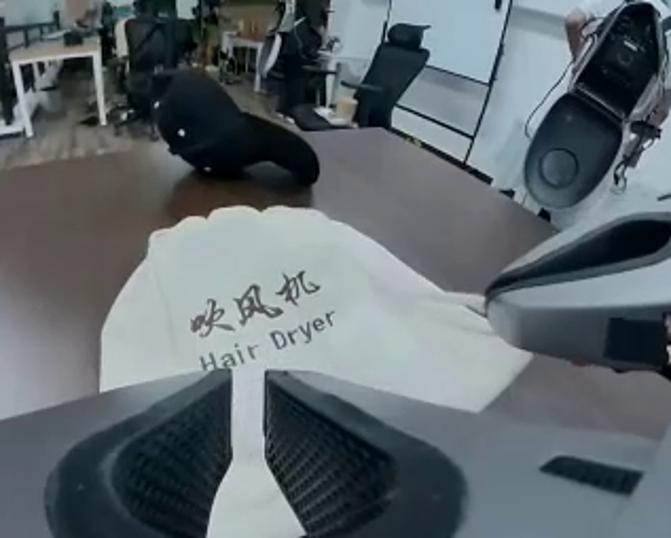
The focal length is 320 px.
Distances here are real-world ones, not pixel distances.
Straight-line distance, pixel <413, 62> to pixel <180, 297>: 1.96 m.
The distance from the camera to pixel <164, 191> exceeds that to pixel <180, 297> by 0.14 m.
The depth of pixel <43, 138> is 1.76 m.
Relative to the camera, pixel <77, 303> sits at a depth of 0.22 m.
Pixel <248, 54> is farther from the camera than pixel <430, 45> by 2.11 m.
